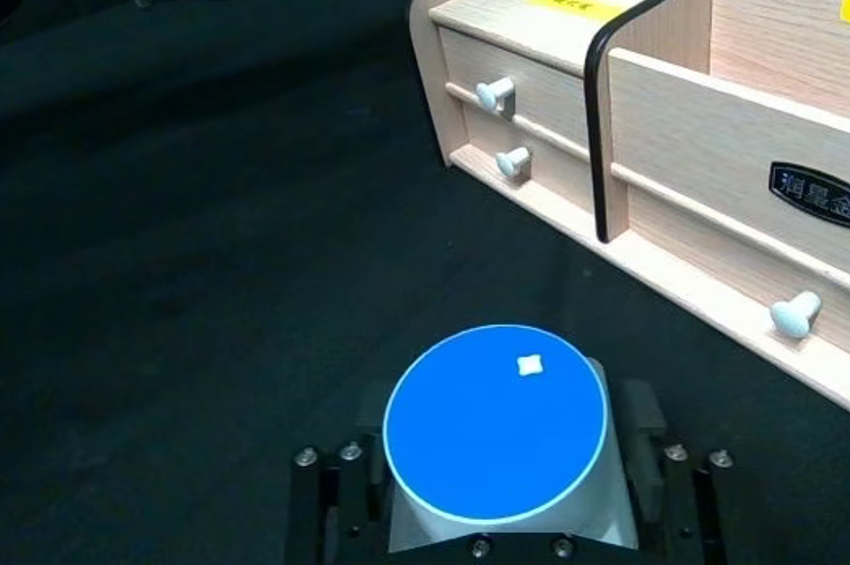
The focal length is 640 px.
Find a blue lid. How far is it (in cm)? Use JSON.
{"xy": [480, 444], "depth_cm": 12.9}
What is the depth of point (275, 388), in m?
0.242
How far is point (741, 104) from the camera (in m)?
0.180
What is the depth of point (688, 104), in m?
0.197
